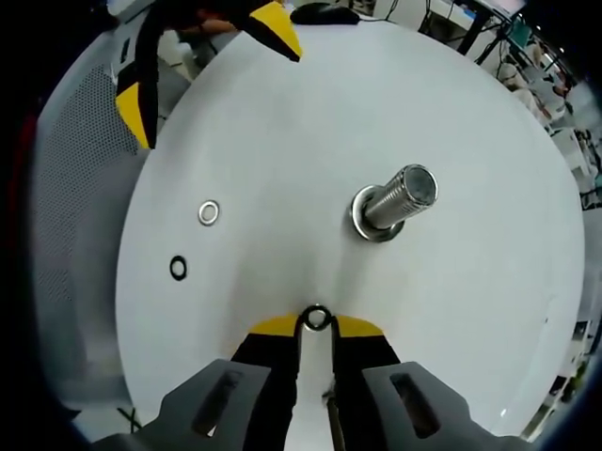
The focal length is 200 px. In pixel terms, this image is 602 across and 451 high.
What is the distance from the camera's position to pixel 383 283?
0.13 m

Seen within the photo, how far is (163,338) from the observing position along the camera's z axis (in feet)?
0.39

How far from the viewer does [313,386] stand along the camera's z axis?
0.378 feet

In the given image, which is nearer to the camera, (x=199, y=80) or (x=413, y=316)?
(x=413, y=316)

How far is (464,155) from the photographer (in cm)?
14.2

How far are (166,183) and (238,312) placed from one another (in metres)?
0.12

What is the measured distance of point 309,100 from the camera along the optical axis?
150 mm

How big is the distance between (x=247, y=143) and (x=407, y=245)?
14.4cm

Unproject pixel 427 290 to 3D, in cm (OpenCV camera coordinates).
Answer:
(8.9, 4.5, 12.5)

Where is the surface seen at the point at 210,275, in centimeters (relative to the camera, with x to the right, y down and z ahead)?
(-6.9, 3.2, 12.8)

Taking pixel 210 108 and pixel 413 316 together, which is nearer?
pixel 413 316

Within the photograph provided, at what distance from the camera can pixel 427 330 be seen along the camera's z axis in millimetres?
120

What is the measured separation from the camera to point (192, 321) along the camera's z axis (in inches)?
4.85

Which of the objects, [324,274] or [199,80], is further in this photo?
[199,80]

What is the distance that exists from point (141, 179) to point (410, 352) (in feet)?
0.93

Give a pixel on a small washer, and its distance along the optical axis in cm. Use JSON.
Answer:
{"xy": [317, 318], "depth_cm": 12.3}

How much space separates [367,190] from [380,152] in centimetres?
4.4

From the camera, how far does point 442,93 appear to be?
0.15 meters
